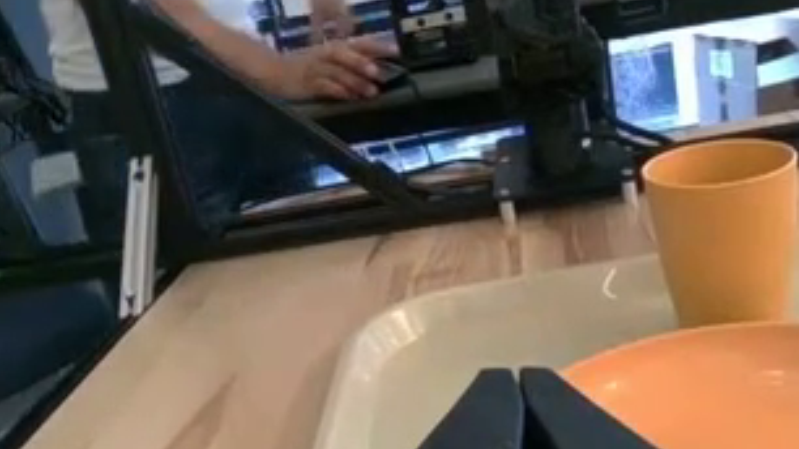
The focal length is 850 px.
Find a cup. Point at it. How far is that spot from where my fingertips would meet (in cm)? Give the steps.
Where the fingertips would meet: pixel (524, 404), depth ≈ 10.9 cm
Cup: pixel (703, 241), depth ≈ 44.2 cm
Forward = object depth - fingertip depth = 44.2 - 10.9 = 33.3 cm
Right of the fingertips ≈ 12.6 cm
Down from the fingertips ≈ -2.8 cm
Distance = √(forward² + right² + down²) = √(33.3² + 12.6² + (-2.8)²) = 35.7 cm
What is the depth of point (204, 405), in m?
0.531
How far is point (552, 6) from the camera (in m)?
0.556
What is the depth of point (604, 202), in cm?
74.4
